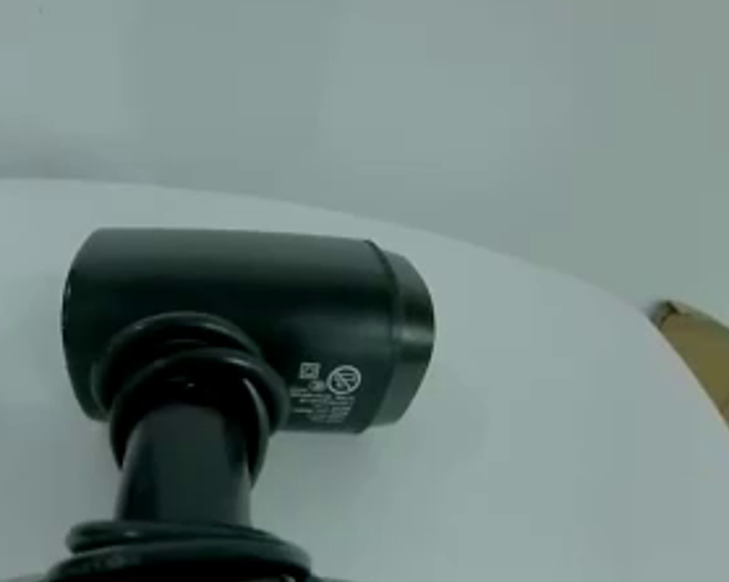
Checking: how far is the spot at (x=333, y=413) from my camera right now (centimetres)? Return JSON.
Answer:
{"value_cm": 13.9}
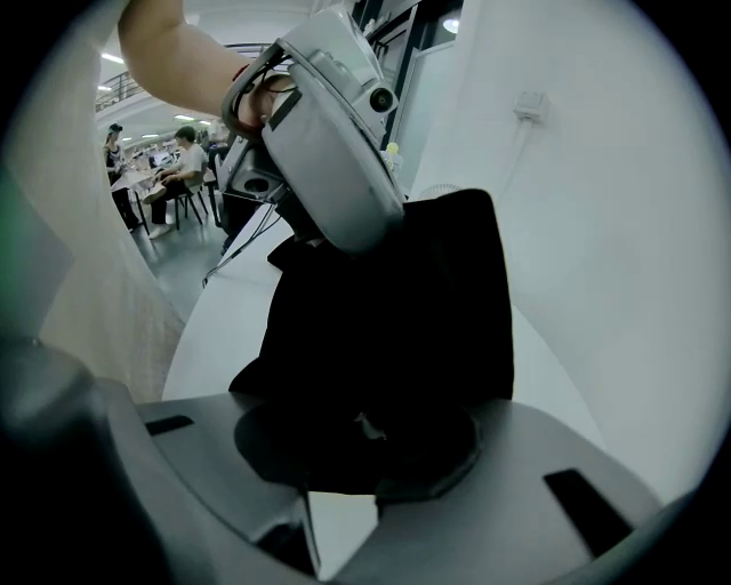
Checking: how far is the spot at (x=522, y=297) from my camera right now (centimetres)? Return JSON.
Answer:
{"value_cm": 37.5}
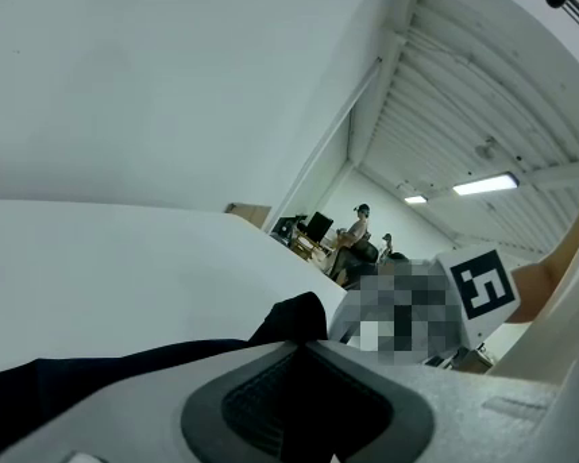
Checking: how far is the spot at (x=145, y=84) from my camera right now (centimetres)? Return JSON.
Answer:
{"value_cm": 34.7}
